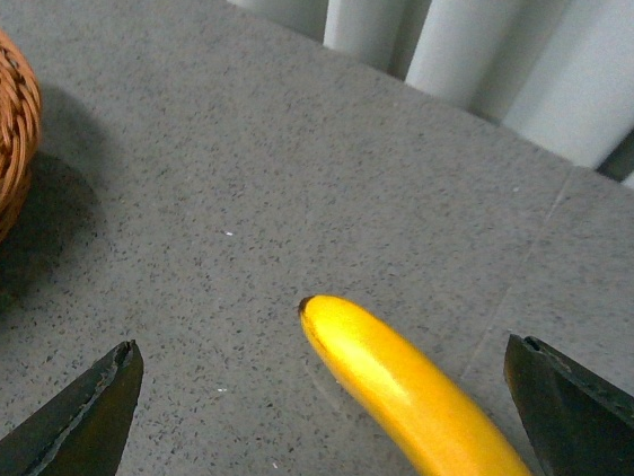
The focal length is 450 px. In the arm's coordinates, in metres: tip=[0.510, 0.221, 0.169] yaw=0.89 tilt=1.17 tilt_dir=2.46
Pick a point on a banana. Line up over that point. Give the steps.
Banana: at (472, 472)
Where the gripper would land: (287, 470)
Offset right in the image ≈ 0.068 m
Offset up in the image ≈ -0.008 m
Image right, in the arm's axes = (cos(yaw), sin(yaw)) = (cos(0.89), sin(0.89)) = (0.629, 0.777)
Image up, in the arm's axes = (-sin(yaw), cos(yaw)) = (-0.777, 0.629)
Move = offset right · image right + offset up · image up = 0.068 · (0.629, 0.777) + (-0.008) · (-0.777, 0.629) = (0.049, 0.048) m
Goal = tip + move = (0.510, 0.221) + (0.049, 0.048) = (0.559, 0.269) m
Length of the move = √(0.049² + 0.048²) = 0.069 m
Already lined up (within 0.02 m)? 0.069 ≥ 0.02, so no
